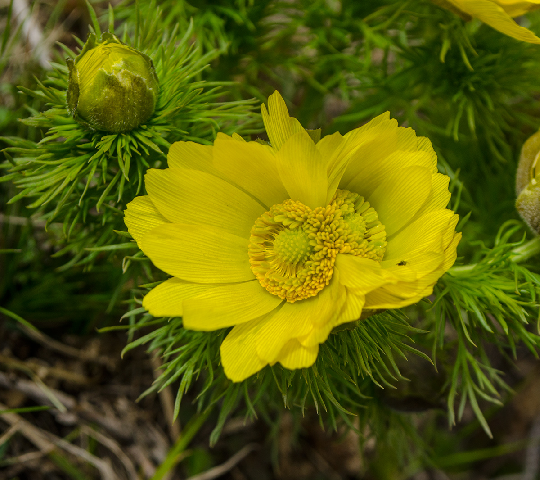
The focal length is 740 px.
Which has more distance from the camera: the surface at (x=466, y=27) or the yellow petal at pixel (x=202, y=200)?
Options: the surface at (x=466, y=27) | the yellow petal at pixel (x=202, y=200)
the surface at (x=466, y=27)
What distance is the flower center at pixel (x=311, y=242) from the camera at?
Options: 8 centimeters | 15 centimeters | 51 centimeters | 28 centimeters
15 centimeters
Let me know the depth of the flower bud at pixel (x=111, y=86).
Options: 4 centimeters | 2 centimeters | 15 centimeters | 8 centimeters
15 centimeters
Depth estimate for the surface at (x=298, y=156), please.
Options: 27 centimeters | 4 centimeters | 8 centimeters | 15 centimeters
15 centimeters
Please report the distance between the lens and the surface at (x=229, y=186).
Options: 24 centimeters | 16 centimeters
16 centimeters
